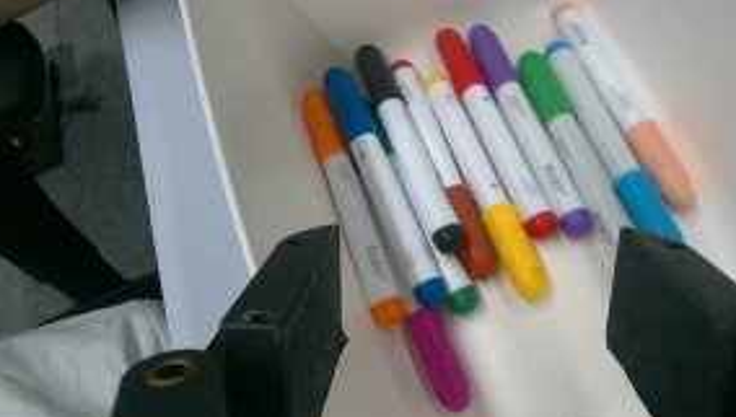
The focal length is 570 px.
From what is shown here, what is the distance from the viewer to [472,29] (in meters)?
0.309

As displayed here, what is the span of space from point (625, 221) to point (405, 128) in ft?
0.376

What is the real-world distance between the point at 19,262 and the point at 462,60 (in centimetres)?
44.5

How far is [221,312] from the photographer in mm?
297

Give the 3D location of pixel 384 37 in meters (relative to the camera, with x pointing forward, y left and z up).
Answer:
(0.314, -0.010, 0.094)

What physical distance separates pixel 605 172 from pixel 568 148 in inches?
0.81

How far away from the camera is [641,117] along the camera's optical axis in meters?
0.262

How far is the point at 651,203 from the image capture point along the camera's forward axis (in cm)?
24.2

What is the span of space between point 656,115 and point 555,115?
0.052 m

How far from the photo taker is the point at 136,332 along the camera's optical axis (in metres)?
0.404

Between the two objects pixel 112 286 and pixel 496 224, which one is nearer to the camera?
pixel 496 224

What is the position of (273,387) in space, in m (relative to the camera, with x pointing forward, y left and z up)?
(0.072, 0.012, -0.023)

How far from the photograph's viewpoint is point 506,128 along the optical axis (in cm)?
27.8

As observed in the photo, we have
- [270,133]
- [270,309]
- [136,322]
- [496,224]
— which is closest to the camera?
[270,309]

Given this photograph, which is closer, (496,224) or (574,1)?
(496,224)

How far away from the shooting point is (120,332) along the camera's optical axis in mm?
403

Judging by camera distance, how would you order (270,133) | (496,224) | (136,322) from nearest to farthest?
(270,133)
(496,224)
(136,322)

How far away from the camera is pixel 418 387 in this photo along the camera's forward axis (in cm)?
24.3

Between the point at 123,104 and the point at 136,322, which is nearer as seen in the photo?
the point at 136,322

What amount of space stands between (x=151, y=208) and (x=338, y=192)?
4.97 inches

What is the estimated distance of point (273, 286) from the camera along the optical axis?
8.3 centimetres

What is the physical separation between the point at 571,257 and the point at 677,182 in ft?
0.195

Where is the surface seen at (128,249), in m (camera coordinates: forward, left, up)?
(1.145, 0.464, -0.082)
